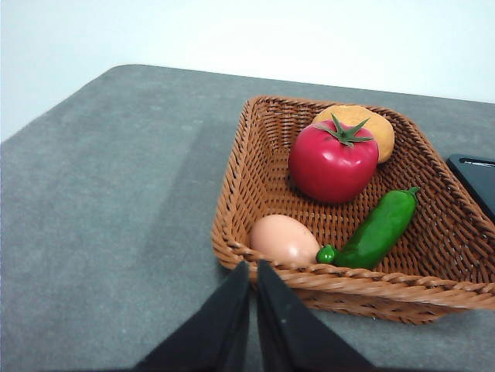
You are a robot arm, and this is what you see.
Would telling the robot to swing its gripper leftward in the camera frame send it away from it or toward it, with respect to the green pepper located at (379, 232)?
away from it

Suppose the picture is rotated 360 degrees. Which side of the gripper would the green pepper located at (379, 232) then be on, right or left?
right

Which vertical edge of the frame is not the closest one to the tomato located at (332, 158), right or left?
left

Say the tomato located at (332, 158) is blown rightward. Does it drift toward the edge or the middle of the image?
the edge

